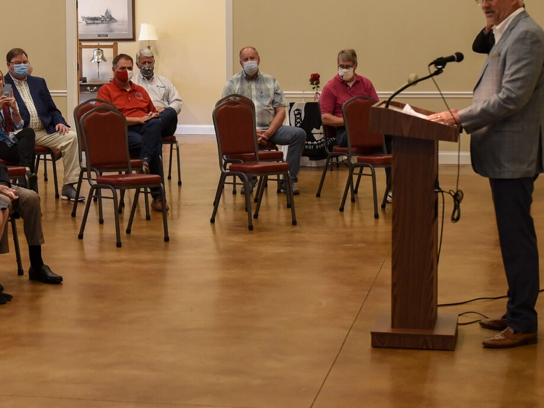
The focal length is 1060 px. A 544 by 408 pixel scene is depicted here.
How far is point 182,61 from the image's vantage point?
49.3ft

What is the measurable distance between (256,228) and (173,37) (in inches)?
303

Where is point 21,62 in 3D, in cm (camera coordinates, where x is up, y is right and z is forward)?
(127, -224, 930)

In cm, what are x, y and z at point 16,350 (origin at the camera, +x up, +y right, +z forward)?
(-67, -116, 475)

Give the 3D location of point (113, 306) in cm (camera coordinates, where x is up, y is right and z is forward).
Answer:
(-54, -83, 555)

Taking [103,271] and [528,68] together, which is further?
[103,271]

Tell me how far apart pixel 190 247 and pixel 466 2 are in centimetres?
564

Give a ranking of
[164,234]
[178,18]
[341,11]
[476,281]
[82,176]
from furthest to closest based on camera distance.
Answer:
[178,18], [341,11], [82,176], [164,234], [476,281]

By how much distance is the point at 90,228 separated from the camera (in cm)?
780

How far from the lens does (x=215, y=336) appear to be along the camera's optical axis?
5002 mm

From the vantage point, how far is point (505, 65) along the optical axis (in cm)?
470

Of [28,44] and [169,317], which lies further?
[28,44]

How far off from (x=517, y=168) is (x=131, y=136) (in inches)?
186

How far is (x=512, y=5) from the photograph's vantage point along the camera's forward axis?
15.8ft

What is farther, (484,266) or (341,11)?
(341,11)

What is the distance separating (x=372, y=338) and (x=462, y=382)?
590mm

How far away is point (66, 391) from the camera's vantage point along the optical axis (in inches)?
165

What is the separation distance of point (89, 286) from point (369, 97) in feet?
13.0

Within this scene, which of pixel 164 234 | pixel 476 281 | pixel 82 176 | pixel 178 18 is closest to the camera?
pixel 476 281

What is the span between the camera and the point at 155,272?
637 cm

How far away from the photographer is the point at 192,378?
173 inches

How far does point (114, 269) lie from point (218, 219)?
1854 millimetres

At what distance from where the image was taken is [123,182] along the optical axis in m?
7.34
